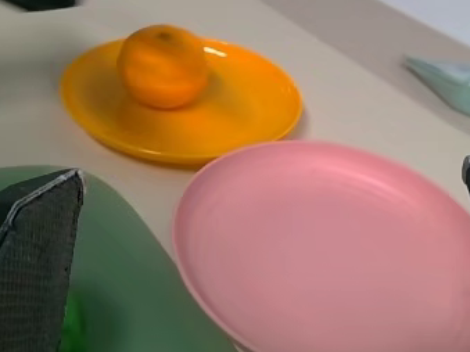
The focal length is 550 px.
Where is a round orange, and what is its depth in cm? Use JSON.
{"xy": [161, 63], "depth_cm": 43.8}
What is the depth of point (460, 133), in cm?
49.7
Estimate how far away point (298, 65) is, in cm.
57.5
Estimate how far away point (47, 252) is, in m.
0.08
